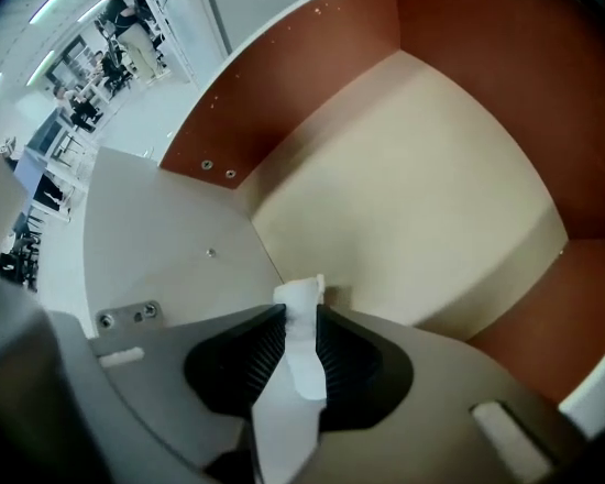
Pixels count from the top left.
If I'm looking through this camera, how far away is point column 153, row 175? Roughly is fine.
11cm.
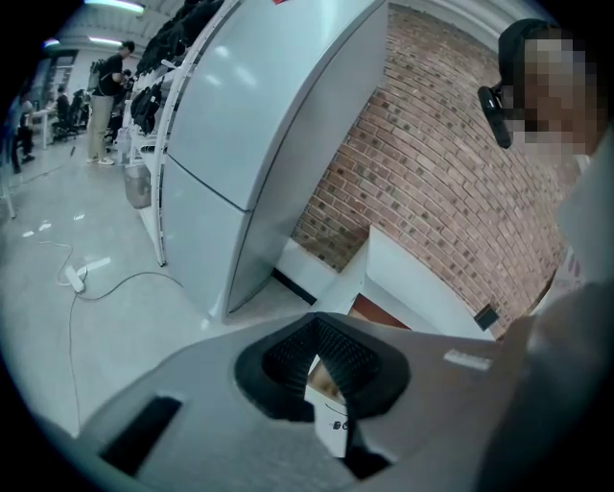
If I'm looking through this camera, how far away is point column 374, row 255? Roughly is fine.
40cm.
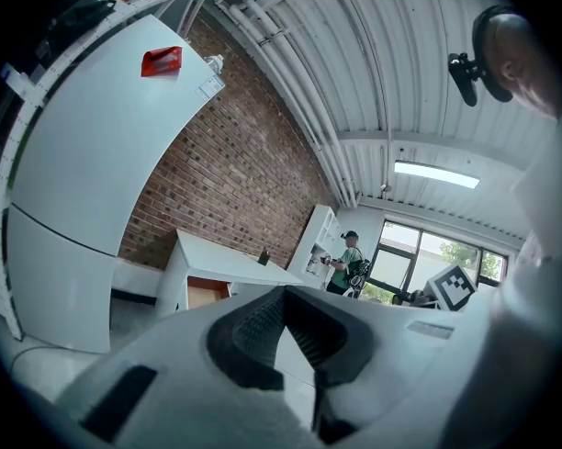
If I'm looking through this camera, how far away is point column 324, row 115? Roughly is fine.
128cm.
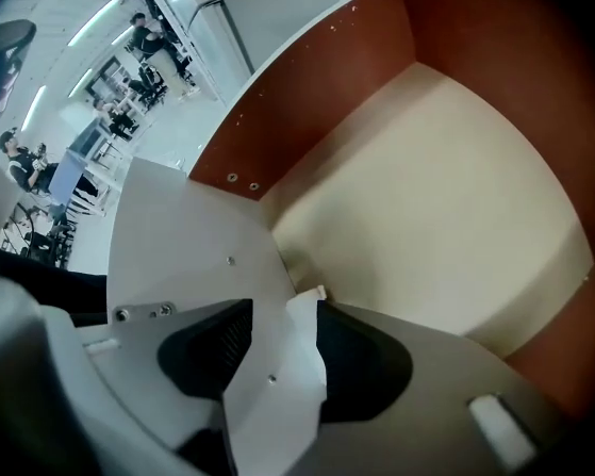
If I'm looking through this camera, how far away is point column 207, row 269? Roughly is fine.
11cm.
